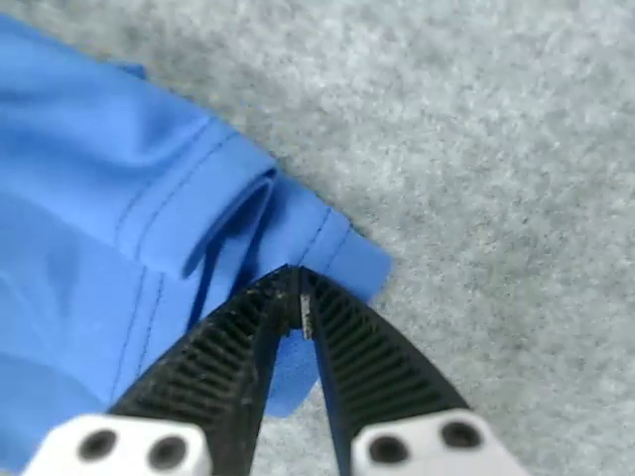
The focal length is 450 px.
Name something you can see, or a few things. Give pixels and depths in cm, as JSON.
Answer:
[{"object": "stitched hem", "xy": [199, 198], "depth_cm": 11.2}]

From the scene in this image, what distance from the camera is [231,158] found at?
0.365 ft

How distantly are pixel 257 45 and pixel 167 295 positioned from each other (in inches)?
2.94

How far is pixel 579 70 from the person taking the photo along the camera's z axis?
0.387 feet

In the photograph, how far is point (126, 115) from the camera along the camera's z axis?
10.9 cm

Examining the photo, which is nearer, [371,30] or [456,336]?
[371,30]

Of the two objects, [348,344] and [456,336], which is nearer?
[348,344]

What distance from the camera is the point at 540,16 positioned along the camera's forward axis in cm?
11.3

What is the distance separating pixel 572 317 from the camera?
14.7 cm

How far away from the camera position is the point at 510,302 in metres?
0.145

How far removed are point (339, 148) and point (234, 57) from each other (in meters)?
0.036

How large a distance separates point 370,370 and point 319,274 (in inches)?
1.48

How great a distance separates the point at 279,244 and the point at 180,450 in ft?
0.213

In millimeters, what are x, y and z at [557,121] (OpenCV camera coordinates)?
(67, -30, 123)

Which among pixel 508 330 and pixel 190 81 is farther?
pixel 508 330

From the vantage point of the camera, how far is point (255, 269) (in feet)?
0.436

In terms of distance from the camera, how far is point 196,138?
0.112 meters

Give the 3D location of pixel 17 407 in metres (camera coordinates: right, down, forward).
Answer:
(-0.105, 0.062, 0.159)
